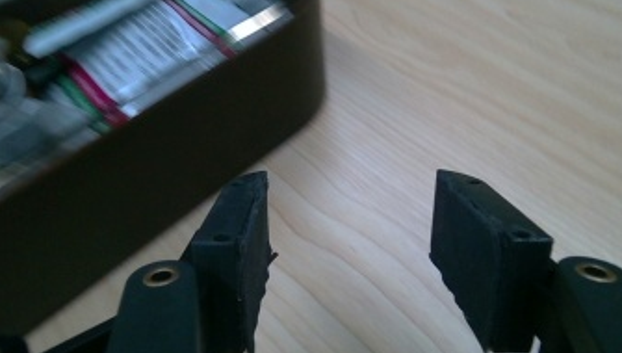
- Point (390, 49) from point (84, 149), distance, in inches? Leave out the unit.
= 6.7
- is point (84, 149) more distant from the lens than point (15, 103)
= no
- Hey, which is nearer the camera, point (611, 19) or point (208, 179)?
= point (208, 179)
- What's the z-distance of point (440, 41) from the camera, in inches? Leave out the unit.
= 9.0
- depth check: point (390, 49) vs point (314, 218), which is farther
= point (390, 49)
